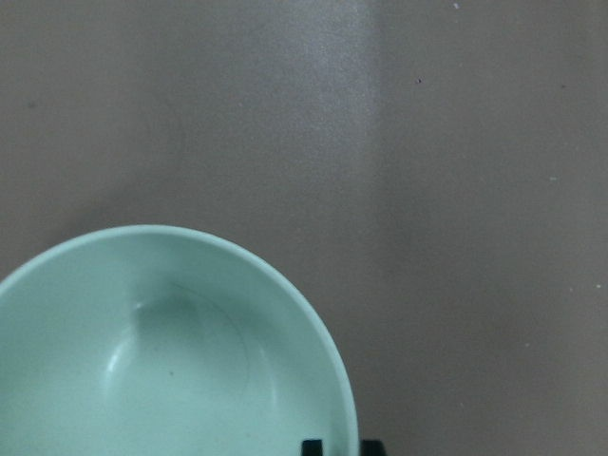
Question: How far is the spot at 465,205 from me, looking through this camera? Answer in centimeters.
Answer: roughly 20.3 centimeters

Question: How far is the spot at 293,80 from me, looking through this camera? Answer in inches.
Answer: roughly 8.2 inches

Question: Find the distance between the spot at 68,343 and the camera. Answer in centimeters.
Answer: roughly 17.1 centimeters

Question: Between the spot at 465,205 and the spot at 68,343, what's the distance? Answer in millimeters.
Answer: roughly 178 millimeters

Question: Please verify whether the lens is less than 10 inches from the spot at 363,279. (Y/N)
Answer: Y

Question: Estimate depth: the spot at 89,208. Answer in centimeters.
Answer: roughly 20.0 centimeters

